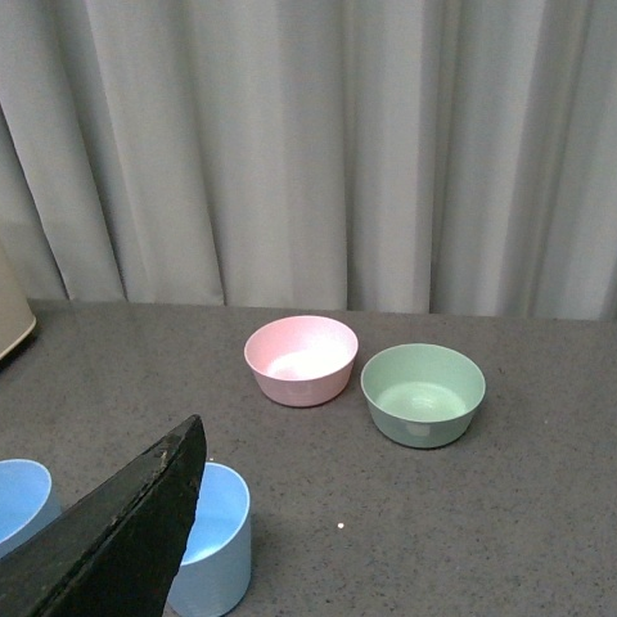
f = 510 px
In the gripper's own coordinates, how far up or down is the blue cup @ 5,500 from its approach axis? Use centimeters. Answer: 22.3 cm down
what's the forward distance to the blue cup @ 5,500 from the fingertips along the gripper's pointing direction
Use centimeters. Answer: 16.7 cm
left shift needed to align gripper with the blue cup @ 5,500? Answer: Yep
